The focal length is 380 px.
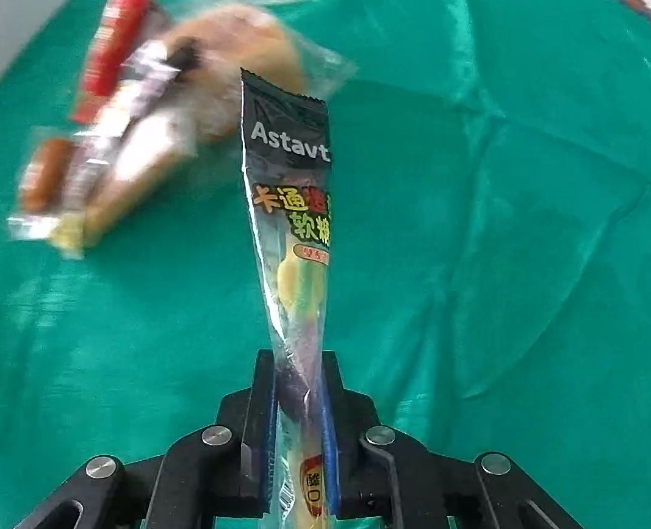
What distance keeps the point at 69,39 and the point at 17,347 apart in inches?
12.05

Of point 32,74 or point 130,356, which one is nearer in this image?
point 130,356

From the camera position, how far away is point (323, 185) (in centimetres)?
13.2

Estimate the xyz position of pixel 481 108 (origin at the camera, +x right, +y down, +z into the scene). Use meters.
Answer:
(0.110, -0.106, 0.228)

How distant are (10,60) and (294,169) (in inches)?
14.93

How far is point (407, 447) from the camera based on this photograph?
0.076 meters

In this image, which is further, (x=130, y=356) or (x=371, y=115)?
(x=371, y=115)

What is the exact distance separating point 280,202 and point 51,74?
31.1 centimetres

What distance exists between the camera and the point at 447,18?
0.261 m

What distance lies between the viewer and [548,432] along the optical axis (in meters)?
0.165

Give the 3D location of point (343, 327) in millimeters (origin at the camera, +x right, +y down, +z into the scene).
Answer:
(9, 31, 183)

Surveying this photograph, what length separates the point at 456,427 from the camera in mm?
167

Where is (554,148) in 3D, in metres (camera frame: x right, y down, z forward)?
(0.163, -0.080, 0.220)

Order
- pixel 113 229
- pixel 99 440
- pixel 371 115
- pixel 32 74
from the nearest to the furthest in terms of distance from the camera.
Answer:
pixel 99 440 < pixel 113 229 < pixel 371 115 < pixel 32 74

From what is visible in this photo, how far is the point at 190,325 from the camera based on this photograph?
0.597 ft

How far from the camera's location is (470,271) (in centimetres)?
19.2

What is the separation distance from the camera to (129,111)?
0.157 metres

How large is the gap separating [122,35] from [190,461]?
0.802 feet

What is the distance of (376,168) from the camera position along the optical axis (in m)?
0.211

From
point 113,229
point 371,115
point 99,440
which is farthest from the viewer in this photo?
point 371,115

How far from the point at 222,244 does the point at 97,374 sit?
102 mm

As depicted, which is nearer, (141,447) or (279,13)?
(141,447)

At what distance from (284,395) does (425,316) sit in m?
0.101
